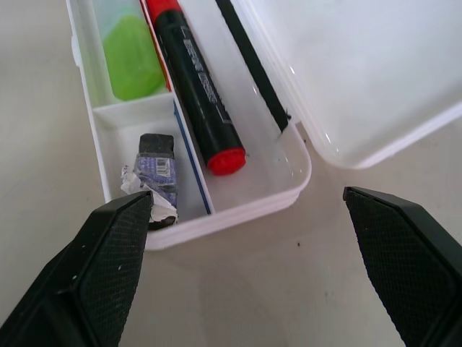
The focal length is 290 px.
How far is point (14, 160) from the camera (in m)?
0.136
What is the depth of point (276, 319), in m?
0.112
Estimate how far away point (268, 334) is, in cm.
11.0
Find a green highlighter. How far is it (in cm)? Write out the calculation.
Pixel: (132, 61)
Endpoints: (104, 51), (152, 41)
Span in the image = sqrt((152 - 104)^2 + (51 - 41)^2) = 49 px
True span: about 2.4 cm
Depth = focal length * true span / span in the image = 290 * 2.4 / 49 = 14.2 cm
